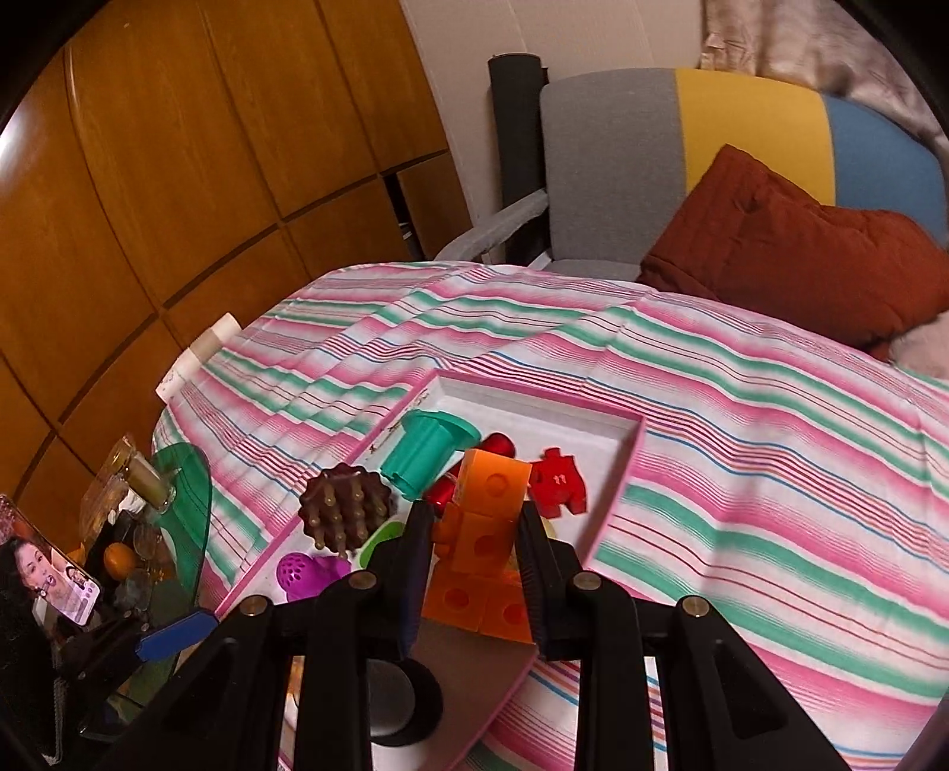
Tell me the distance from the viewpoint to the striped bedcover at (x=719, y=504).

19.5 cm.

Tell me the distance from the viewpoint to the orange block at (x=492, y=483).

11.2 cm.

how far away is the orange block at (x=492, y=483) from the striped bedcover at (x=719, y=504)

18.1 cm.

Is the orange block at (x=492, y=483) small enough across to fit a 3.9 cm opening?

Yes.

